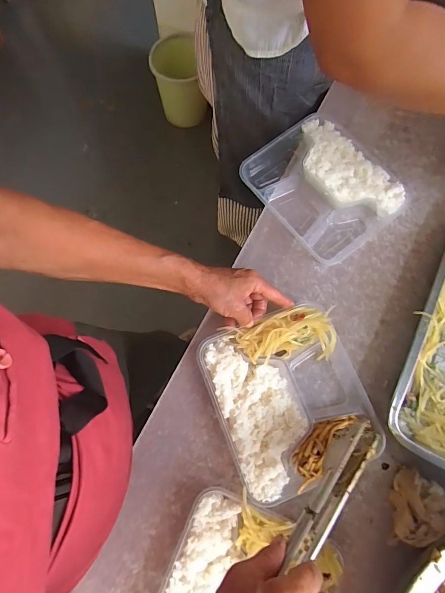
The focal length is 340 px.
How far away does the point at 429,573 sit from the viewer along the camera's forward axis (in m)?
0.306

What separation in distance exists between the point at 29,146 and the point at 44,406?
1.813 meters

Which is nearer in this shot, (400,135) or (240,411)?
(240,411)

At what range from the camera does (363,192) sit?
49.6cm

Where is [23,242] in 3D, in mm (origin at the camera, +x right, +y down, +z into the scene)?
(-187, -51, 322)

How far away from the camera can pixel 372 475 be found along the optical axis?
43.3 cm

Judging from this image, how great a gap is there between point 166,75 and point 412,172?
3.481 feet

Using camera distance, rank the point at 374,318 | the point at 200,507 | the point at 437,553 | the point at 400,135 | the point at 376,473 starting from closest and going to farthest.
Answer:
the point at 437,553, the point at 200,507, the point at 376,473, the point at 374,318, the point at 400,135

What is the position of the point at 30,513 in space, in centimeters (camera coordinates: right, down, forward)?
(-12.4, 13.9, 22.0)

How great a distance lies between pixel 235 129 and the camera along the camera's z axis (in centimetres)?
65.9

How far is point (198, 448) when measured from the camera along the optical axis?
17.27 inches

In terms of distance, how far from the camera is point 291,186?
1.719ft

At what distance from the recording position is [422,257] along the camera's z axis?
0.511 meters

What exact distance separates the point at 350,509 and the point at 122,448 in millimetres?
287

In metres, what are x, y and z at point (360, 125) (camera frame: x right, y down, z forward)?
(0.233, -0.288, 0.577)

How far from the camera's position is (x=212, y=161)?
1.534 metres

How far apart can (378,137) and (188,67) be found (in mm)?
941

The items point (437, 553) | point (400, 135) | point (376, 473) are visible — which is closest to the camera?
point (437, 553)

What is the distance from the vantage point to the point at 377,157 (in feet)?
1.744

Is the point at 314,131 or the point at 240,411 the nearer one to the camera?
the point at 240,411

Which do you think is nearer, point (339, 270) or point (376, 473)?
point (376, 473)

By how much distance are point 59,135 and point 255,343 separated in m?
1.709

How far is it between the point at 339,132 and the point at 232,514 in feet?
1.805
